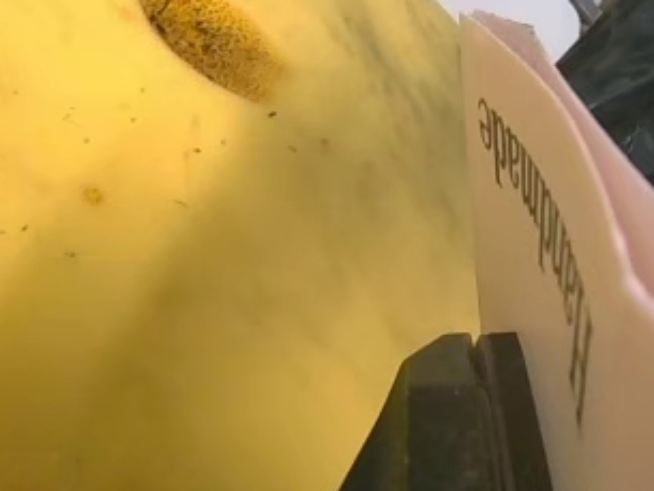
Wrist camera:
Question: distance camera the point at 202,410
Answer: 5.9 inches

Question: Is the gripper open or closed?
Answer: The gripper looks closed, with its two dark tips together.

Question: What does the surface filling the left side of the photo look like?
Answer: It is a yellow surface with small dark specks and a rough, brownish patch near the top.

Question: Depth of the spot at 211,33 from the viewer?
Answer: 8.7 inches

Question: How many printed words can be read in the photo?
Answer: There is one readable printed word.

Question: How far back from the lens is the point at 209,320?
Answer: 6.4 inches

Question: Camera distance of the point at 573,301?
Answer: 2.4 inches

